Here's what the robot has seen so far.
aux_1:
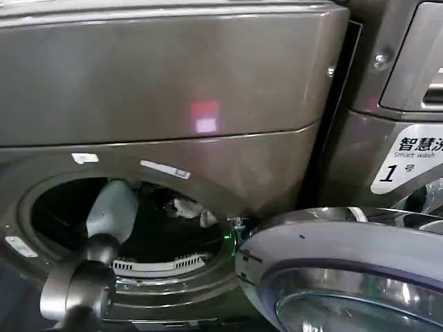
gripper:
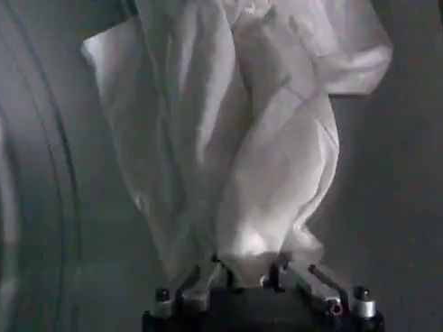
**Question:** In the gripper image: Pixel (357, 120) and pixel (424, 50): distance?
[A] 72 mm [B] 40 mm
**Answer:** A

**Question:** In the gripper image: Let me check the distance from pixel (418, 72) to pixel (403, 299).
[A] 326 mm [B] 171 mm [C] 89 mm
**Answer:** B

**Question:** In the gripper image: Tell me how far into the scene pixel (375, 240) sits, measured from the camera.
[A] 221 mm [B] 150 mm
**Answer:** A

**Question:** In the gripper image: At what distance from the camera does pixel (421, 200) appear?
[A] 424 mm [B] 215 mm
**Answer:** B

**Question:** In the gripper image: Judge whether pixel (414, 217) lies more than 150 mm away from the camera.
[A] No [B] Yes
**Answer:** B

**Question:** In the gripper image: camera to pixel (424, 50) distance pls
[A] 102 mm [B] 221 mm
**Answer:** B

